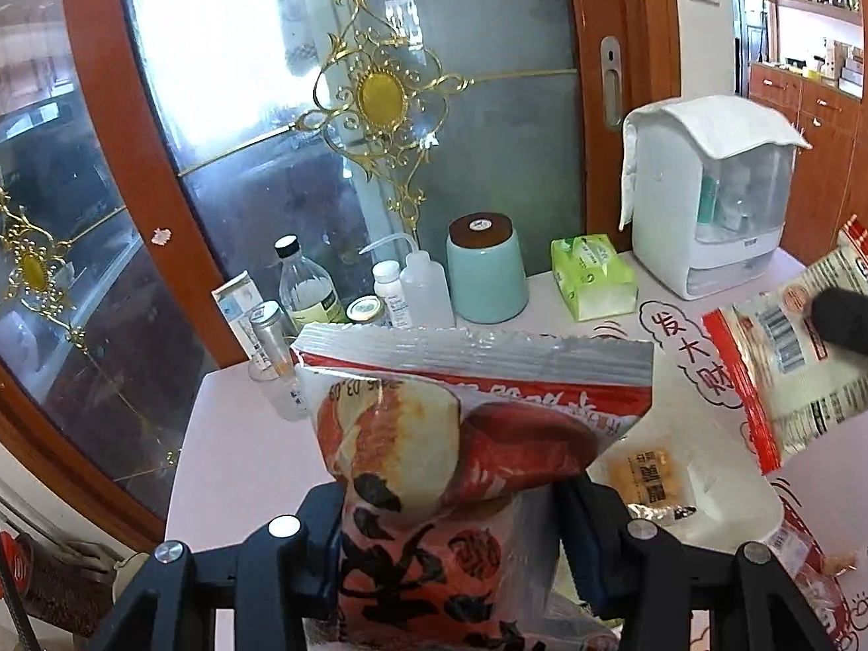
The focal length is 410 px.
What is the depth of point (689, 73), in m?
0.48
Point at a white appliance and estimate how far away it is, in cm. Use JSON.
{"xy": [708, 173], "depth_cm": 41.8}
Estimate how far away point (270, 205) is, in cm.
50.4
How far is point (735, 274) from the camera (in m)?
0.55
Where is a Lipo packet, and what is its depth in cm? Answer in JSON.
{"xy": [799, 388], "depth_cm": 12.0}
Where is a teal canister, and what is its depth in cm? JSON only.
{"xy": [487, 274], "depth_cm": 53.4}
